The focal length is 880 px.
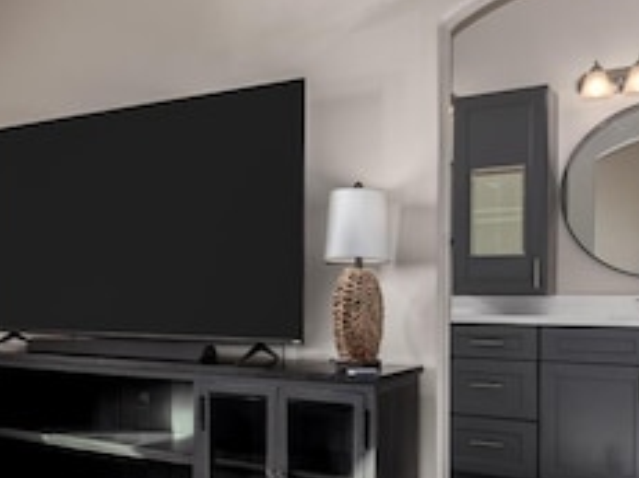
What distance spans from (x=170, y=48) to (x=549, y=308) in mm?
2521

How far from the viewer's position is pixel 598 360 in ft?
14.7

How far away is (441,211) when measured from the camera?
333 cm

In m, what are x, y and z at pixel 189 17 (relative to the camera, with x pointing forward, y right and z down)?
(3.78, -0.56, -0.94)

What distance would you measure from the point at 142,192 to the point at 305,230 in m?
0.67

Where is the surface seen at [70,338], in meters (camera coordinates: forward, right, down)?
(3.69, -1.07, 0.43)

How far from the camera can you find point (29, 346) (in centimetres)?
368

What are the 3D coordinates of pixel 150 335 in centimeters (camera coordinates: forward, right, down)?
(345, -67, 38)

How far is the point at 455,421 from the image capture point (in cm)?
479

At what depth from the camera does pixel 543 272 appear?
506cm

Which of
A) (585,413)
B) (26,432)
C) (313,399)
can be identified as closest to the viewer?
(313,399)

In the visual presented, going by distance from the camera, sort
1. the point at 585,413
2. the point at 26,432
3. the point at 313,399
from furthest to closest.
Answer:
the point at 585,413 → the point at 26,432 → the point at 313,399

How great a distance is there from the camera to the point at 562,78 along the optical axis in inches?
203

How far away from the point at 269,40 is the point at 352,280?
1117 millimetres

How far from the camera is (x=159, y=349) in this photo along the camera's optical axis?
339 centimetres

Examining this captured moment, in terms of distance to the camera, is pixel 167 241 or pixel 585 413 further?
pixel 585 413

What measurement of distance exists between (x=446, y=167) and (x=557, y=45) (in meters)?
2.10

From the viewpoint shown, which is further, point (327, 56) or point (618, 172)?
point (618, 172)

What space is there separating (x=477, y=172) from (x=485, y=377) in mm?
1151

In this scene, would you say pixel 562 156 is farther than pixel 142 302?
Yes

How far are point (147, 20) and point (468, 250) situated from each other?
7.42 ft

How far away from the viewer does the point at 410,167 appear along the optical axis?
336 cm

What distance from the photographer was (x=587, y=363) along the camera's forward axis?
14.8 ft
